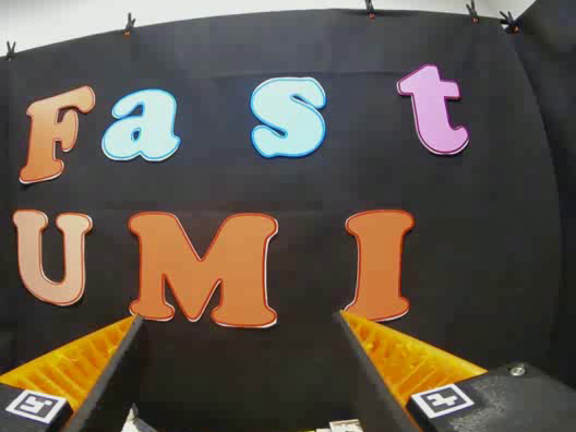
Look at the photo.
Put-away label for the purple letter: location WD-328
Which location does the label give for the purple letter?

WD-328

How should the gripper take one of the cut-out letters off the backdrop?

Pinch it gently by an edge and ease it away slowly so it doesn't bend or tear.

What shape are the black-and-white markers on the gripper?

They are square.

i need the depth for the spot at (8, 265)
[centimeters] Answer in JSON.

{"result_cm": 84.4}

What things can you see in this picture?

I can see colourful cut-out letters on a black backdrop, several clips along its top edge, and two gripper fingers with square black-and-white markers.

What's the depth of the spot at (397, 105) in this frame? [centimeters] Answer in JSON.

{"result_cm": 80.5}

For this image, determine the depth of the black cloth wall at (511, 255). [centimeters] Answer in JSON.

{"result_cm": 74.3}

